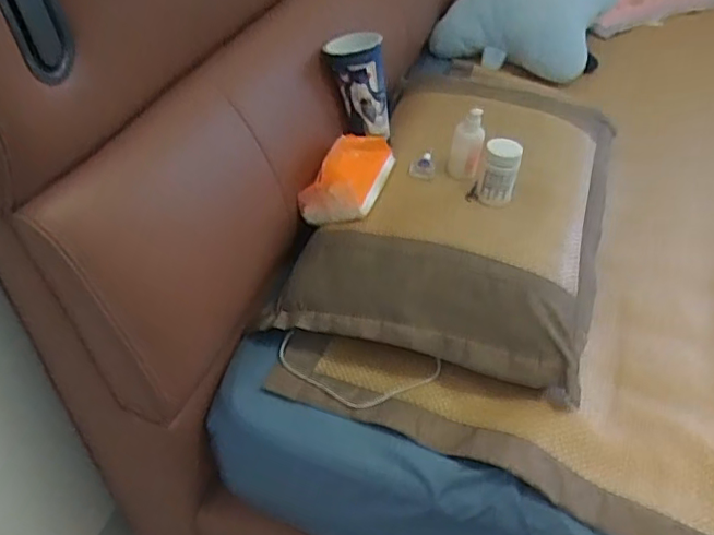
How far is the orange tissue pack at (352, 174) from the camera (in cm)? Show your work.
Edges: (381, 137), (318, 226)
Physical size ≈ 15.7 cm
Apparent size = √((381 - 318)² + (226 - 137)²) = 109 px
Focal length ≈ 650 px
Distance = focal length · physical size / apparent size = 650 · 15.7 / 109 = 93.6 cm
